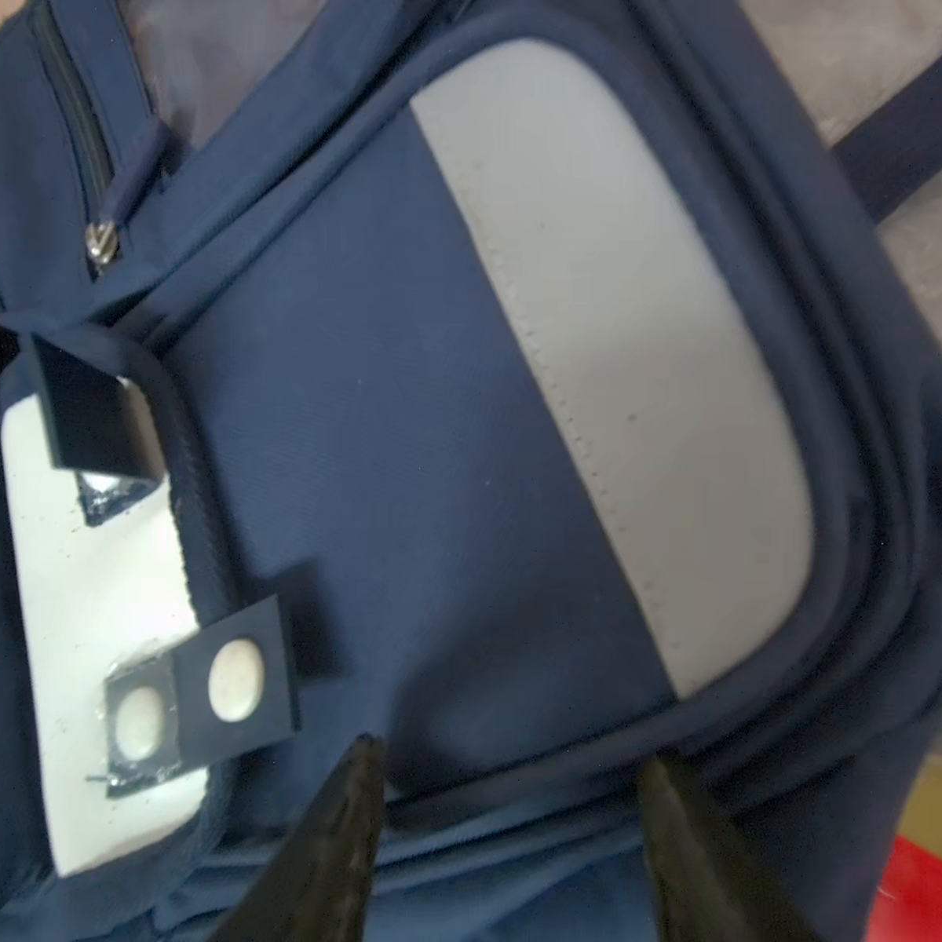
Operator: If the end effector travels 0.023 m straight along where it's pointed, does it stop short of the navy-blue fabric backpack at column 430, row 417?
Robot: Yes.
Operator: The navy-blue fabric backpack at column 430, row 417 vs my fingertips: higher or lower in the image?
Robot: Higher.
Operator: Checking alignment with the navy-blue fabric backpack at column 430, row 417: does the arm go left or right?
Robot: left
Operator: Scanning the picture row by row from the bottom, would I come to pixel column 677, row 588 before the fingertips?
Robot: No.
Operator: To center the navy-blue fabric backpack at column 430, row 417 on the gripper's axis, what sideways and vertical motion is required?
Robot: Left 0.014 m and up 0.048 m.
